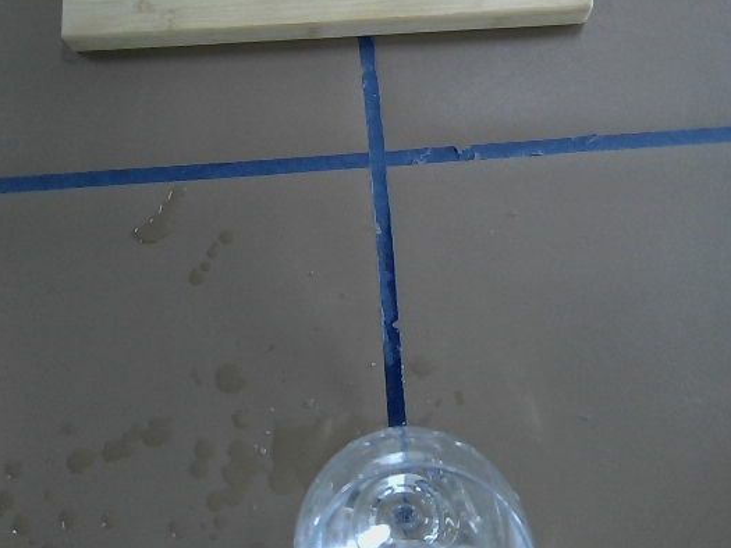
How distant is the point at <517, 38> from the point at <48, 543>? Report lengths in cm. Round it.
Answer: Approx. 41 cm.
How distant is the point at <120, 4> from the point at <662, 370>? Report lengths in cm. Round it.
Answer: Approx. 39 cm.
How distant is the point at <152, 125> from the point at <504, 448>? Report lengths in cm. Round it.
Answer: Approx. 29 cm.
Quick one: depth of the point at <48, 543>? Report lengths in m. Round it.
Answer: Approx. 0.36 m.
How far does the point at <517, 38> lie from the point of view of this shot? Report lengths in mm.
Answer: Approx. 412 mm.
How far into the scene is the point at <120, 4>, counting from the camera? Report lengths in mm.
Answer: Approx. 402 mm.
